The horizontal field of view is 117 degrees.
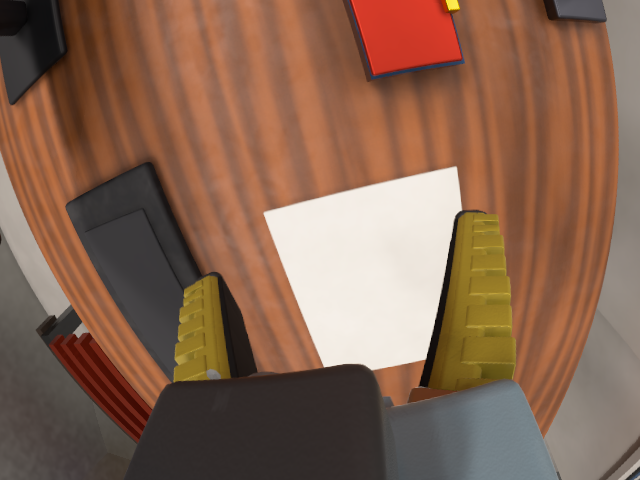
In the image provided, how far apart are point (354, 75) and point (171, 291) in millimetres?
387

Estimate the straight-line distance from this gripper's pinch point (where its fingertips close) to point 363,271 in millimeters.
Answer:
287

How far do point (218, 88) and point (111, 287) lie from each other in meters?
0.37

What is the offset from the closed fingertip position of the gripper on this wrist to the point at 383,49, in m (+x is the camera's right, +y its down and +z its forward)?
(0.051, -0.193, 0.114)

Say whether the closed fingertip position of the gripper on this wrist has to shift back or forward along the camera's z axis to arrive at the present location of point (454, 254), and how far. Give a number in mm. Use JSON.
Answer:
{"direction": "back", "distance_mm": 39}

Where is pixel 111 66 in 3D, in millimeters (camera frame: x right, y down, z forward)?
(-283, -236, 316)

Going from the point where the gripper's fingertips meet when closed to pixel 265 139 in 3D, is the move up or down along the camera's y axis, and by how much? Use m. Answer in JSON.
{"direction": "up", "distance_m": 0.133}

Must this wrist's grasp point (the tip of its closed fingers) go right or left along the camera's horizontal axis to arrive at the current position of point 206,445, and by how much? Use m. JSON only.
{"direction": "left", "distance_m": 0.021}

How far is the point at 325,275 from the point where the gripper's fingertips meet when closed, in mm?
290

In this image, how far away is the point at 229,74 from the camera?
0.32m

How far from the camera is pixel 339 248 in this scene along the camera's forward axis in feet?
1.34

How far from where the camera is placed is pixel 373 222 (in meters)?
0.39

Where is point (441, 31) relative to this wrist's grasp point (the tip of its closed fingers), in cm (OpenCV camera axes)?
(10.9, -21.5, 10.0)

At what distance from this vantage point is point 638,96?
0.32m

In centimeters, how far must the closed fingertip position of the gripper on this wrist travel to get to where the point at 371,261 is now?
28.1

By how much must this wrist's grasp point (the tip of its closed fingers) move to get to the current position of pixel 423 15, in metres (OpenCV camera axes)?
(0.090, -0.228, 0.095)

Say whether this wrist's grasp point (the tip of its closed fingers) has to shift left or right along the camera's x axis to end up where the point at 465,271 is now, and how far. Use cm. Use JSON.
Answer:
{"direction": "right", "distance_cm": 3.6}

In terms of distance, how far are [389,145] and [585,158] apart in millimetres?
301

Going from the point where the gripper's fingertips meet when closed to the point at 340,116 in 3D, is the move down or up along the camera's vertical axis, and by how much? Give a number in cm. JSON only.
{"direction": "up", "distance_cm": 15.5}

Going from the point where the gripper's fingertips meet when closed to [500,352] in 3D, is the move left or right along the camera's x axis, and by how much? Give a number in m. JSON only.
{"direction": "right", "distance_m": 0.032}
